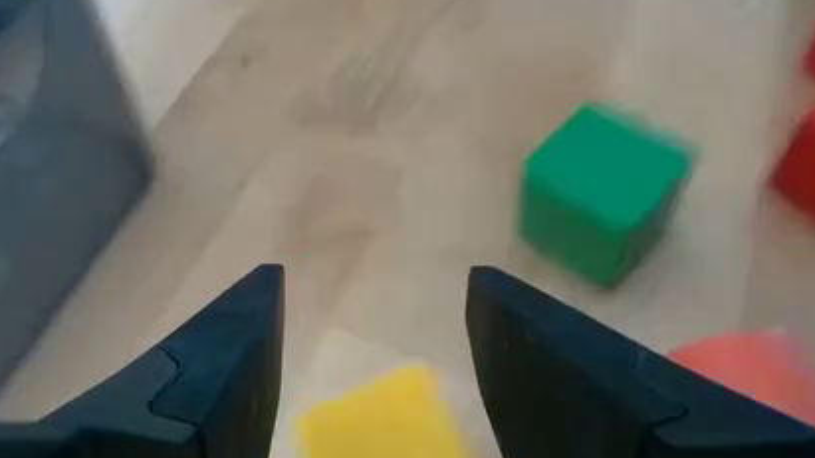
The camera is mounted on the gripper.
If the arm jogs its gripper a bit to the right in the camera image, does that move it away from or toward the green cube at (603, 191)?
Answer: toward
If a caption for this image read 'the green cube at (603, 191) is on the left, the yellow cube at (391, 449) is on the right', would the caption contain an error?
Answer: yes
